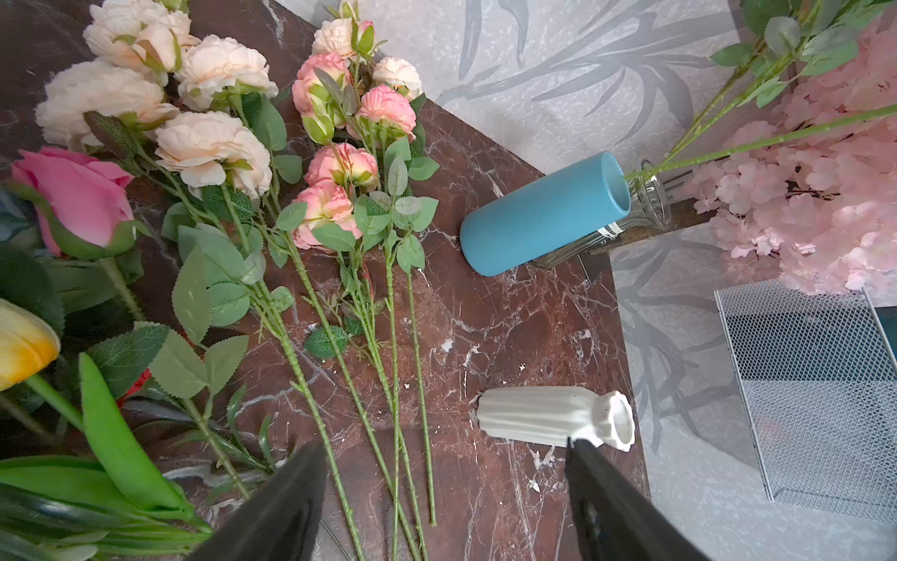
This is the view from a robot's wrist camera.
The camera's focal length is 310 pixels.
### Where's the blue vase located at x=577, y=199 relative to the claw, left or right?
Right

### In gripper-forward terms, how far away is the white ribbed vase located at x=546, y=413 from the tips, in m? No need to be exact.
0.18 m

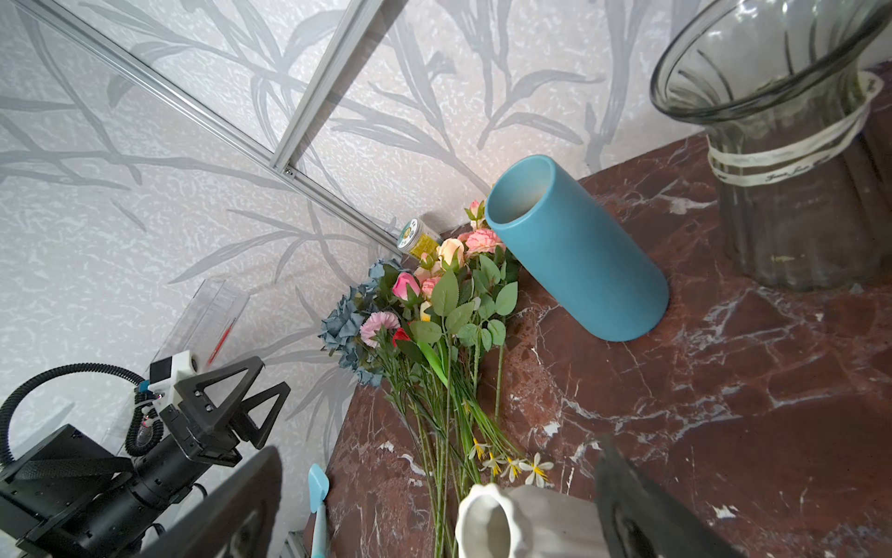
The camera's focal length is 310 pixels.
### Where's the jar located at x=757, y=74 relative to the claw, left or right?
Right

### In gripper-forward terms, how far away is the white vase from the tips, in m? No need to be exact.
0.05 m

